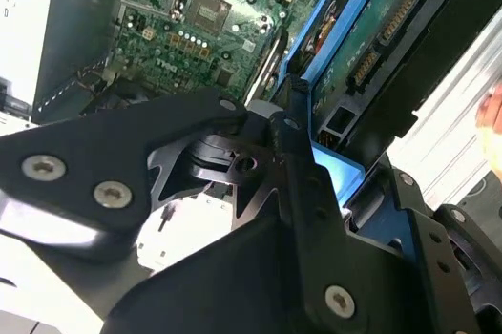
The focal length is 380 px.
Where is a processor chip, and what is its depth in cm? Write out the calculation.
Position in the image: (208, 10)
Endpoints: (191, 4), (225, 21)
Size in pixels = sqrt((225 - 191)^2 + (21 - 4)^2) = 38 px
Physical size: about 4.1 cm
Depth = focal length * physical size / size in pixels = 380 * 4.1 / 38 = 41.0 cm
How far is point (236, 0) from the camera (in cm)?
42.2
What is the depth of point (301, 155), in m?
0.104
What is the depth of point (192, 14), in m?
0.429
